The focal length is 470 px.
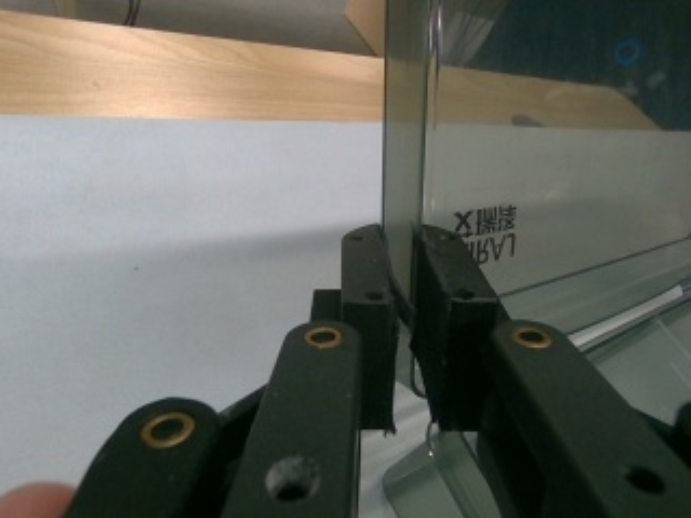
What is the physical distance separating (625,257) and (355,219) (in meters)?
0.108

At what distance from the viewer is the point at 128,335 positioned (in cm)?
12.5

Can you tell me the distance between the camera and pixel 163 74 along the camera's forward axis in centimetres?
23.7

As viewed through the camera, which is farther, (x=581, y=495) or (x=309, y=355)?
(x=309, y=355)

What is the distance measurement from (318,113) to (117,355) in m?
0.190

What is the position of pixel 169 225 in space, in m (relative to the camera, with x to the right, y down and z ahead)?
(-0.057, -0.011, 0.153)

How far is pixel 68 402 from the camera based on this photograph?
4.33 inches

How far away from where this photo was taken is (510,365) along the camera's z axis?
6.6cm

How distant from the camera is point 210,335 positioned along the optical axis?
0.442 feet

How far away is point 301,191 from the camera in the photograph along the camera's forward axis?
0.189m

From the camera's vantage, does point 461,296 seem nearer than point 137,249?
Yes

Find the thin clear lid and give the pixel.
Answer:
[562,162]

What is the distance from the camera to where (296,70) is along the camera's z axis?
29.1cm

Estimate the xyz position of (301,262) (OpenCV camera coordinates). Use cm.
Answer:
(-1.6, 0.1, 16.5)

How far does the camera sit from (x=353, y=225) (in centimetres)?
18.8

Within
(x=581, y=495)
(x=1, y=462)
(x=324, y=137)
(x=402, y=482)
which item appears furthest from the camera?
(x=324, y=137)

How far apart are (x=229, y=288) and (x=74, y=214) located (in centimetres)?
5.1

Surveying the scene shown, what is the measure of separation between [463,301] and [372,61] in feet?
0.994
